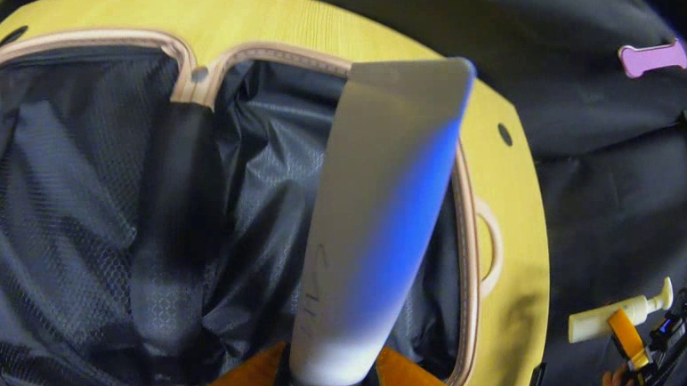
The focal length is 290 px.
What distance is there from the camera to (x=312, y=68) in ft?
0.678

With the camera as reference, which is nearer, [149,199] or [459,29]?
[149,199]

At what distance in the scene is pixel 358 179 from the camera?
0.064m

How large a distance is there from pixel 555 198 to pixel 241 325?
953mm

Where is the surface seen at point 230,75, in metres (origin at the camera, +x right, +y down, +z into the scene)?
(-0.079, -0.099, 0.175)

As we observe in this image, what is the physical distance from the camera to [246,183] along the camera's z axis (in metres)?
0.194

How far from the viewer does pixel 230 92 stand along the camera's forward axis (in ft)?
0.614

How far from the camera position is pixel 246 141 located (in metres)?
0.203

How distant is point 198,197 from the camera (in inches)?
5.57

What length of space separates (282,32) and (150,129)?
224 mm

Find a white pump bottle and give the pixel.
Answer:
(592,325)

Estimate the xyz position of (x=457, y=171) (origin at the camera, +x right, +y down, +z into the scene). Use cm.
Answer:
(11.2, -2.7, 26.2)

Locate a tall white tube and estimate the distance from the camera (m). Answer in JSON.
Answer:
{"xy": [378, 222], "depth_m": 0.061}

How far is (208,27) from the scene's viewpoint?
0.746 ft

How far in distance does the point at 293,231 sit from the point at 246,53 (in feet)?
0.507

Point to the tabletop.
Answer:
(262,13)

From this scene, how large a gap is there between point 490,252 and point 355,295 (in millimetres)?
374

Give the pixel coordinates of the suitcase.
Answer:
(119, 240)

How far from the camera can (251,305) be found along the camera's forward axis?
16.6 centimetres

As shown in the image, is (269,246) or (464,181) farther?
(464,181)

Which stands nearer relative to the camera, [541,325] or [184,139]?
[184,139]
